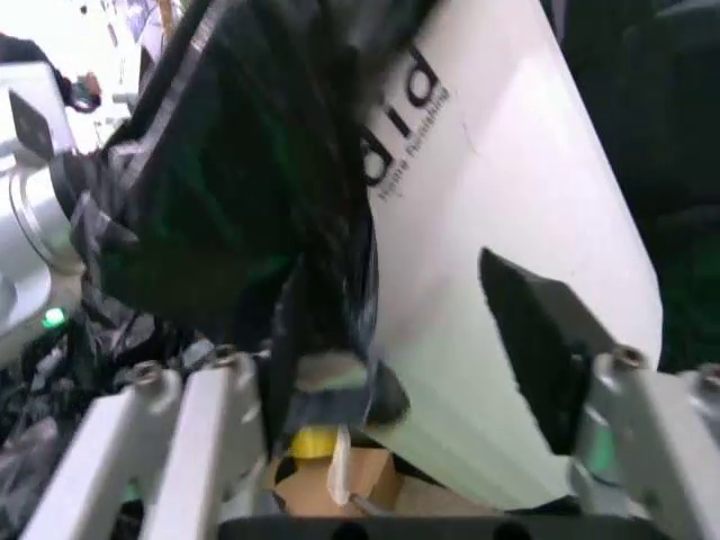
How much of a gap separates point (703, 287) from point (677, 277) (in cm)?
1.7

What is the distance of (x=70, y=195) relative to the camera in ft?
0.910

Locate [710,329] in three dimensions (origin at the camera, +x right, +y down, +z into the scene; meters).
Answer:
(0.295, 0.034, 0.300)

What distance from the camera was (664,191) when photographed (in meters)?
0.302

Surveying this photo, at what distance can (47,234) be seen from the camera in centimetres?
27.5

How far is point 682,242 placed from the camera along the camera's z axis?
0.301 metres

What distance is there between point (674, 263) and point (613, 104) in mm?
114

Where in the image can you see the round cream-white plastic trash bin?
(540, 191)

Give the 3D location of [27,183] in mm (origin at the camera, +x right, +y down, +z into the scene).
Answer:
(-248, -51, 275)

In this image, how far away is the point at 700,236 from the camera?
0.292 meters

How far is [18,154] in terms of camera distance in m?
0.290

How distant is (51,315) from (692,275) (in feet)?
1.700

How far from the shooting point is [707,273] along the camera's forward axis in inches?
11.59

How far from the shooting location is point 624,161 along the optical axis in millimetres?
316

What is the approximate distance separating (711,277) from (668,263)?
2.7 cm
